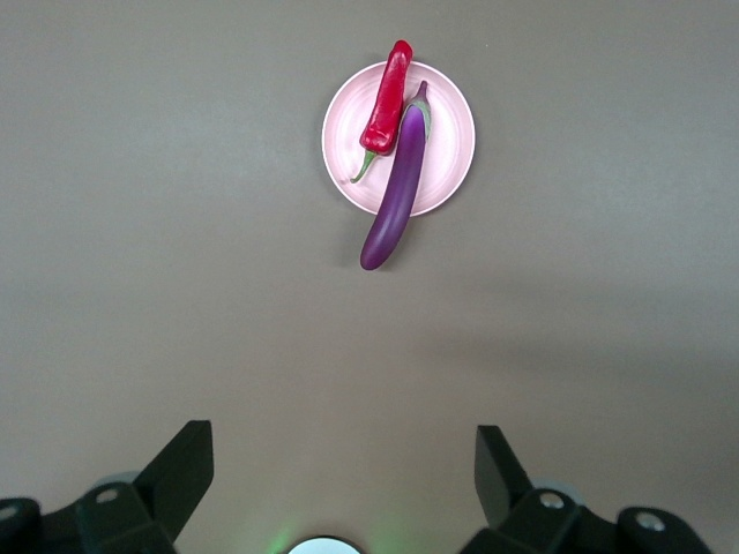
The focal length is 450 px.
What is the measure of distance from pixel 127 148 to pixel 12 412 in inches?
17.95

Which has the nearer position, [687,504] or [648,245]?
[648,245]

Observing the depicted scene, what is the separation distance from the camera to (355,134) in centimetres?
60.1

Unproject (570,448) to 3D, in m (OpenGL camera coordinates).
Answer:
(0.294, -0.248, -0.662)

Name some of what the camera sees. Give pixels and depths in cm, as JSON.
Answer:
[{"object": "purple eggplant", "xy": [398, 191], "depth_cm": 55.8}, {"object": "pink plate", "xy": [452, 139], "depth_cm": 59.2}, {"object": "red chili pepper", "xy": [386, 110], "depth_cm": 56.1}]

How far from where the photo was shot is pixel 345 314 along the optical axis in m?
0.646

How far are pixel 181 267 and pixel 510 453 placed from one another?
0.609 meters

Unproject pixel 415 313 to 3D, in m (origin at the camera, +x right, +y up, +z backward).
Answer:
(0.060, -0.045, -0.641)

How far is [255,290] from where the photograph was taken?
647mm

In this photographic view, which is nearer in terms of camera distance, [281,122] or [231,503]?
[281,122]

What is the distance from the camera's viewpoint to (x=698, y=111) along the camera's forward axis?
0.581 m

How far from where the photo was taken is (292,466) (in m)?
0.688

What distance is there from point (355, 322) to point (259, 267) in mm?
159

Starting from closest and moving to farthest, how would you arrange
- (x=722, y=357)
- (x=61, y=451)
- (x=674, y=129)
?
(x=674, y=129), (x=722, y=357), (x=61, y=451)

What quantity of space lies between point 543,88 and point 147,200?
1.851 feet

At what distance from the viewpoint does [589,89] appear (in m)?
0.584

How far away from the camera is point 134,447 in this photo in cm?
69.5

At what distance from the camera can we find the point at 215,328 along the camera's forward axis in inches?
25.91
